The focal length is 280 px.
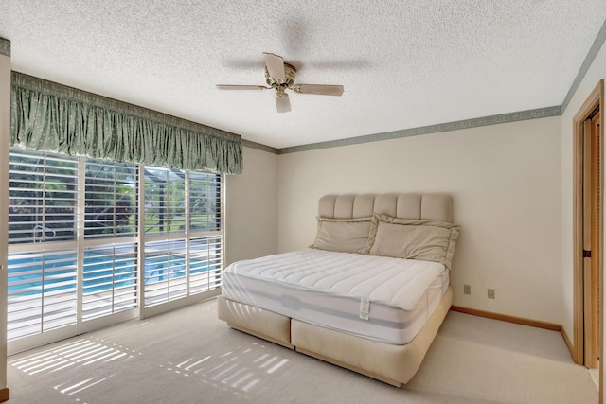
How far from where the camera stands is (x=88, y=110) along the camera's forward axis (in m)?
2.72

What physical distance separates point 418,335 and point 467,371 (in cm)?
55

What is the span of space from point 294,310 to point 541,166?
3.04 meters

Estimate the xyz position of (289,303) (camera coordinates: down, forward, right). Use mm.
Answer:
(898, 2490, -122)

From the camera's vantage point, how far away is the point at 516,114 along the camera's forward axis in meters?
3.18

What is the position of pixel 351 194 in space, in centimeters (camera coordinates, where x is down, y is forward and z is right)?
(-12, 438, 76)

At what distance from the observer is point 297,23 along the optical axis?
1674 mm

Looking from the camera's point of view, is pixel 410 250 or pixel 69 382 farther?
pixel 410 250

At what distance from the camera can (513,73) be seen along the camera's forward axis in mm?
2268

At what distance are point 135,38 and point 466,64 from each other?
2.35 m

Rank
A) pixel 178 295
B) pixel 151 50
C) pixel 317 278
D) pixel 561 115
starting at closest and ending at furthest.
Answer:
pixel 151 50 → pixel 317 278 → pixel 561 115 → pixel 178 295

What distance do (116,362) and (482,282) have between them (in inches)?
152

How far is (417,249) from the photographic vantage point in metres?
3.38

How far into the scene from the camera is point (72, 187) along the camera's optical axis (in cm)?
273

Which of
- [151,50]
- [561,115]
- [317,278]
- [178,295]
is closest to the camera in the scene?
[151,50]

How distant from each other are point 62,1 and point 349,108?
7.93 ft

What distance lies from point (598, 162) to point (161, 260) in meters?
4.36

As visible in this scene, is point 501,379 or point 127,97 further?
point 127,97

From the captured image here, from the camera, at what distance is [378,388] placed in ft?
6.64

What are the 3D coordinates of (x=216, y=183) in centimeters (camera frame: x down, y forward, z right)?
(-28, 418, -129)

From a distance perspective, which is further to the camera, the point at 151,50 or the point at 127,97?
the point at 127,97

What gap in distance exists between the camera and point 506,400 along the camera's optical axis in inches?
74.2

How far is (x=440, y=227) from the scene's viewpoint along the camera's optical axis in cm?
342
